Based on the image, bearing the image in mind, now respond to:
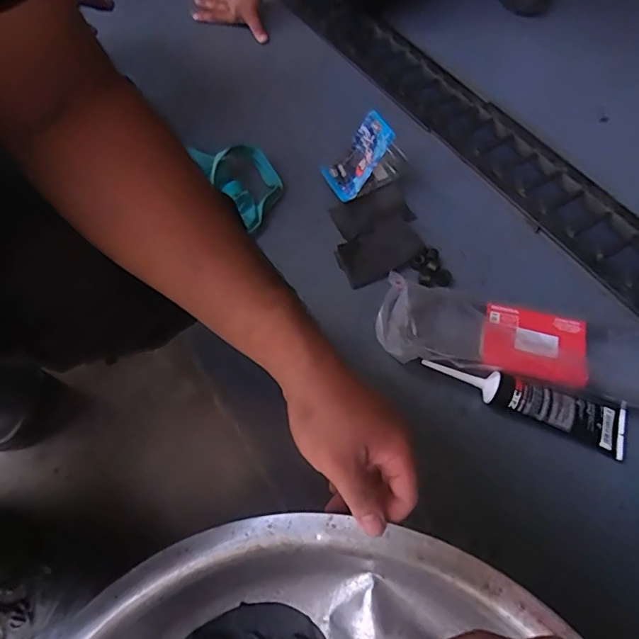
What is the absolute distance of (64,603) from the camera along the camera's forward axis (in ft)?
1.464

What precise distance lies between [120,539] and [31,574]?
11.0cm

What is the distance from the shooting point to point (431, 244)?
2.364ft

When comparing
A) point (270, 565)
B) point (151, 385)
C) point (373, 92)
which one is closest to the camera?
point (270, 565)

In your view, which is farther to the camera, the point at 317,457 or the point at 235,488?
the point at 235,488

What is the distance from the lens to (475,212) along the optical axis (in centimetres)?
74.0

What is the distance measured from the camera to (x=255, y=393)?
0.602 metres

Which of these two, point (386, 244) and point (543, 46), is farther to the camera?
point (543, 46)

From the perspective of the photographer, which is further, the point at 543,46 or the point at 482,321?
the point at 543,46

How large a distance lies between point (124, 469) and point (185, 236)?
1.204 ft

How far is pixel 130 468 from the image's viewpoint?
57.8cm

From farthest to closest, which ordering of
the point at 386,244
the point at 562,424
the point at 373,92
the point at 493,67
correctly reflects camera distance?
the point at 493,67 → the point at 373,92 → the point at 386,244 → the point at 562,424

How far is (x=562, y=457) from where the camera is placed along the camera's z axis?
22.39 inches

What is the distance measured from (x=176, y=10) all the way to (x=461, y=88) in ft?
2.396

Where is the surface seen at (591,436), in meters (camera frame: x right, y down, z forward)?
(0.309, 0.134, 0.564)

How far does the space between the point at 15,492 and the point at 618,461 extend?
0.681 meters

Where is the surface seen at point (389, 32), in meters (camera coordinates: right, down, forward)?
(0.134, -0.547, 0.943)

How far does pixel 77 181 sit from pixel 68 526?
0.414 metres

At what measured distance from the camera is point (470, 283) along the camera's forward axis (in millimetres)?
677

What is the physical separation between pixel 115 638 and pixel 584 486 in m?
0.496

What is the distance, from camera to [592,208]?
0.761 meters

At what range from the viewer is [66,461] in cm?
56.8

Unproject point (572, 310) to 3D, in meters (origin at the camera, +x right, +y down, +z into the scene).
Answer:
(0.329, -0.012, 0.644)
